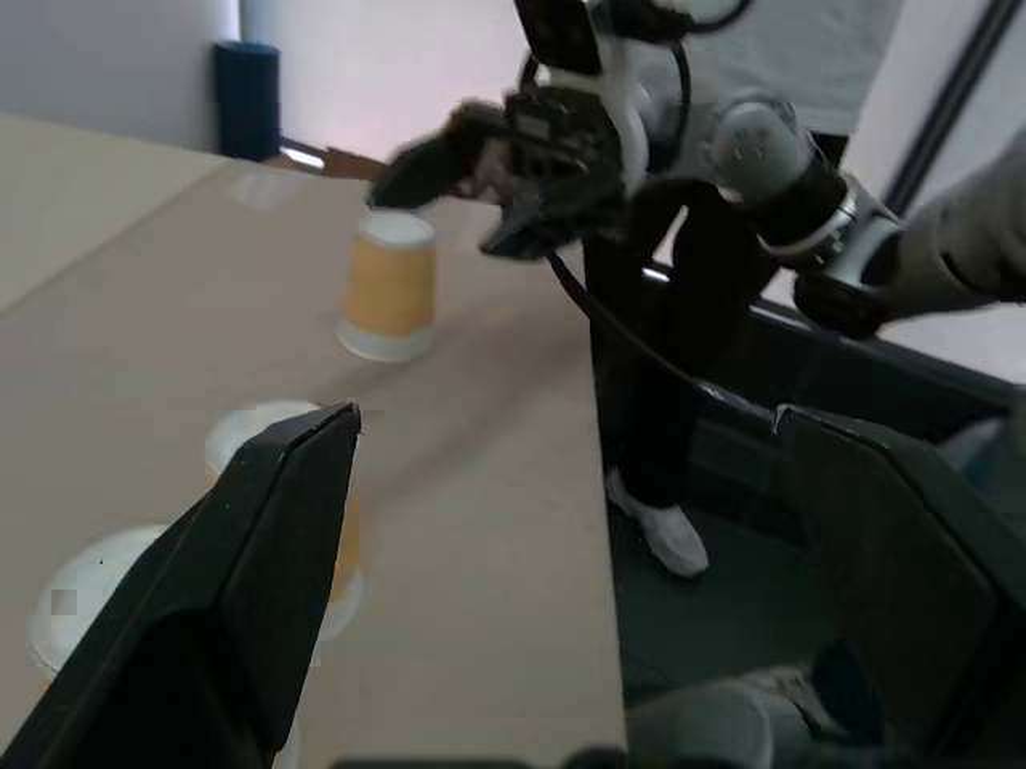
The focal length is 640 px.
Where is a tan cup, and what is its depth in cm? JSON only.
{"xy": [387, 327], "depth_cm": 42.1}
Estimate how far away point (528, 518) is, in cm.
33.7
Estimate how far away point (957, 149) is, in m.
1.10
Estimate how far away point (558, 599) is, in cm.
29.7
